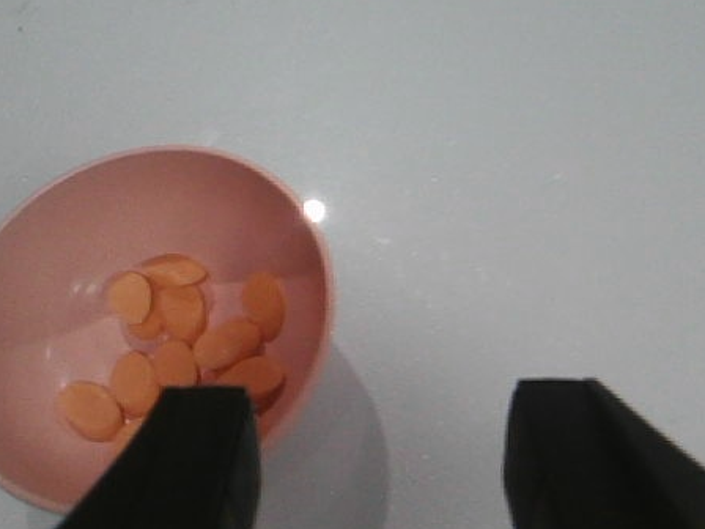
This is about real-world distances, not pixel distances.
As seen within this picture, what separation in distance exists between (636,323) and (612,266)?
0.025 meters

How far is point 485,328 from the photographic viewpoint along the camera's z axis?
1.004 feet

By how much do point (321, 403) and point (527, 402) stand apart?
20.0 cm

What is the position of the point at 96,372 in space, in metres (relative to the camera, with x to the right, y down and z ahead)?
(-0.097, 0.041, 0.298)

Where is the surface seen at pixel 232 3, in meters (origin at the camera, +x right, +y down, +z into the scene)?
(-0.064, -0.138, 0.406)

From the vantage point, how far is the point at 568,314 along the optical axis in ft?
1.002

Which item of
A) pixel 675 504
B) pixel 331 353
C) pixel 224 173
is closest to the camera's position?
pixel 675 504

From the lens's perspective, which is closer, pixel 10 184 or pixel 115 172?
pixel 115 172

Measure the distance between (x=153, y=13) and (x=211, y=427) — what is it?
14.10 inches

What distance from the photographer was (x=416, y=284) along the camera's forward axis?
318mm

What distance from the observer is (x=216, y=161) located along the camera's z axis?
0.286 m

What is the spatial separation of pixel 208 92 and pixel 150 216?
109 millimetres

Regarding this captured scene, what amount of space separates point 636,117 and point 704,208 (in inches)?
2.08

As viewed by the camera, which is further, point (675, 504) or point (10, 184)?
point (10, 184)

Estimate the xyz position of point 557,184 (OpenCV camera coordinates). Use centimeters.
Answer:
(8.9, -3.5, 33.4)

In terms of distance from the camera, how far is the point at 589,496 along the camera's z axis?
88 millimetres

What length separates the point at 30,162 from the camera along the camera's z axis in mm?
369

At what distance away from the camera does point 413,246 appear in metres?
0.327

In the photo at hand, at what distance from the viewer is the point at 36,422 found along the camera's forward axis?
276mm

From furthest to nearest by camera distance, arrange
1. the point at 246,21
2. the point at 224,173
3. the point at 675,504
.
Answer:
the point at 246,21 > the point at 224,173 > the point at 675,504

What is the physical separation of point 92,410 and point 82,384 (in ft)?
0.034

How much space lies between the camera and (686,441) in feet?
0.918

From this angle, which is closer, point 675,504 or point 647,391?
point 675,504
